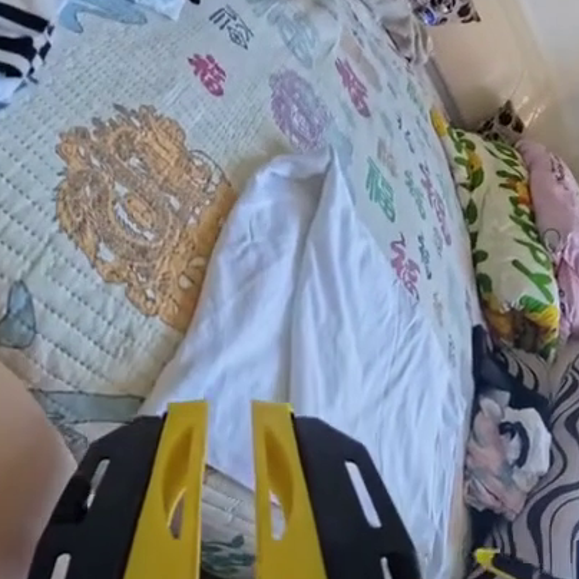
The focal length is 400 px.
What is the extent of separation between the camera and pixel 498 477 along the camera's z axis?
0.645 meters

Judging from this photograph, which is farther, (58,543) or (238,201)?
(238,201)

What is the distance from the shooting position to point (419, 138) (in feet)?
2.864

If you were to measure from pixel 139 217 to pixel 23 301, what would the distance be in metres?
0.083

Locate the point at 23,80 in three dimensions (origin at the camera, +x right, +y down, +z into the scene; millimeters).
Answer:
(-130, -119, 171)

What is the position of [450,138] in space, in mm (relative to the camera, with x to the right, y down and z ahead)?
(488, -472, 1168)

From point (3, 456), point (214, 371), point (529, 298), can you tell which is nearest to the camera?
point (3, 456)

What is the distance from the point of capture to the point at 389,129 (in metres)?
0.677

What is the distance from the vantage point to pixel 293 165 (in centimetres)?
35.1

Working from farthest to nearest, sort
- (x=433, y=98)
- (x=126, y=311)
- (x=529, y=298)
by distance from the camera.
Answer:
(x=433, y=98) > (x=529, y=298) > (x=126, y=311)

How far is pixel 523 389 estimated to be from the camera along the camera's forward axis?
0.863 metres

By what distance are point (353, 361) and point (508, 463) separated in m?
0.530

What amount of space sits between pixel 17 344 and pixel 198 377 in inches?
3.95

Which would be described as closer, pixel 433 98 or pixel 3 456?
pixel 3 456

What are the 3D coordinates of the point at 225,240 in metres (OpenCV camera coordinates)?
(-0.040, -0.033, 0.260)

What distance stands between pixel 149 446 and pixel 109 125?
0.639 ft

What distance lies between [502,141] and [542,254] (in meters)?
0.644

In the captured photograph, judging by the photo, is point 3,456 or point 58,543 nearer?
point 58,543

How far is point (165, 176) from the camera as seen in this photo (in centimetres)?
23.7

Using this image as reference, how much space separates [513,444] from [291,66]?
715 millimetres

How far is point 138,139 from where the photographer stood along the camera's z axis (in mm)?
227

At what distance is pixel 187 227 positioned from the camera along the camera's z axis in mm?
240

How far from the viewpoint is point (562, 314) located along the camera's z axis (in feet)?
3.637
